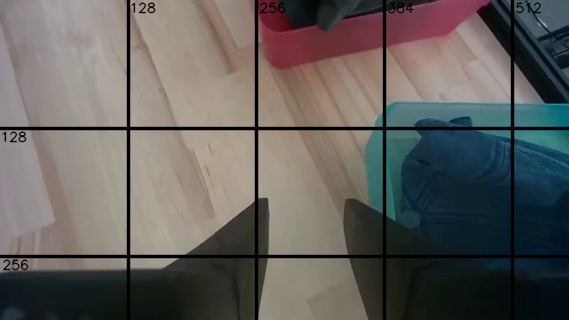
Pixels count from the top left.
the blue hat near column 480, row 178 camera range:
192 millimetres
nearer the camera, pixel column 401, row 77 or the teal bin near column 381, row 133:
the teal bin near column 381, row 133
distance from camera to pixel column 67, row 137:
290 millimetres
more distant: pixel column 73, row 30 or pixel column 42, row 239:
pixel column 73, row 30
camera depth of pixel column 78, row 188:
277 millimetres
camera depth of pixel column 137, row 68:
314 millimetres
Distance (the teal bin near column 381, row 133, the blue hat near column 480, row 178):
80 millimetres
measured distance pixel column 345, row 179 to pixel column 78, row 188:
262 millimetres
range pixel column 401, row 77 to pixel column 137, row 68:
295 millimetres
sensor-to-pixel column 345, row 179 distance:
293 millimetres
